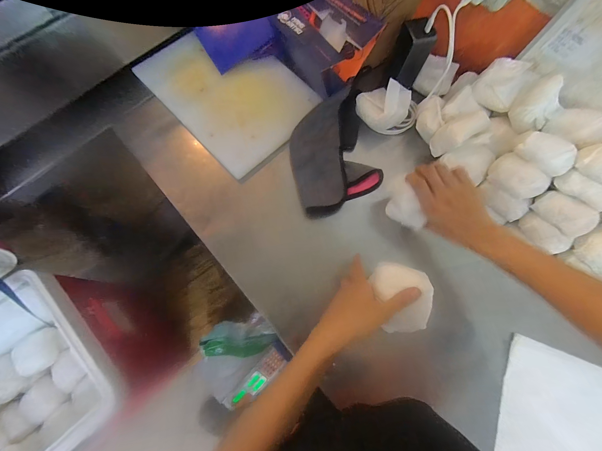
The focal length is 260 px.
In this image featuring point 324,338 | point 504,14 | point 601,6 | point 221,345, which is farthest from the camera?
point 221,345

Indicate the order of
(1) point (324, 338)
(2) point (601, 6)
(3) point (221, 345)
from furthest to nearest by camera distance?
(3) point (221, 345)
(2) point (601, 6)
(1) point (324, 338)

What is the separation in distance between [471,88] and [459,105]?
0.112 ft

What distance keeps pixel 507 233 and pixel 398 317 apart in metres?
0.194

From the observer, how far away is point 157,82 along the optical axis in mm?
538

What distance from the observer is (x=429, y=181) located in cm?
38.1

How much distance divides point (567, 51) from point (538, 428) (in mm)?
603

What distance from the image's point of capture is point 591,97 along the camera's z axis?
0.425 metres

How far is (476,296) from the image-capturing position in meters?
0.468

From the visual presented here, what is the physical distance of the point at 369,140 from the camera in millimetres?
572

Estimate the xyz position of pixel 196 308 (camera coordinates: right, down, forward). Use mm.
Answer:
(-326, 257, 804)

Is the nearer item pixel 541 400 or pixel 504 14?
pixel 541 400

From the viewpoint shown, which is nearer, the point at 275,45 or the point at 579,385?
the point at 579,385

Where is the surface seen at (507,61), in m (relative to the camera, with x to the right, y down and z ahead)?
(0.362, -0.289, 0.455)

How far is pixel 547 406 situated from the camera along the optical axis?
40.4 centimetres

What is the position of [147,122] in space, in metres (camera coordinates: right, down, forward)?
(-0.314, -0.211, 0.529)

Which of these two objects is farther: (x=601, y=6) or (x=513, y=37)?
(x=513, y=37)

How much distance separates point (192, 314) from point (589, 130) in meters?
0.976

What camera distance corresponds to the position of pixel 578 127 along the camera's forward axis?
0.416 metres

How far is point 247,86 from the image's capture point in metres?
0.552

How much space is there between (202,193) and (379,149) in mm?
384

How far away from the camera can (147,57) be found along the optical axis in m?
0.554

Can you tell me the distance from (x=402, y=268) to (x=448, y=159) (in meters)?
0.242
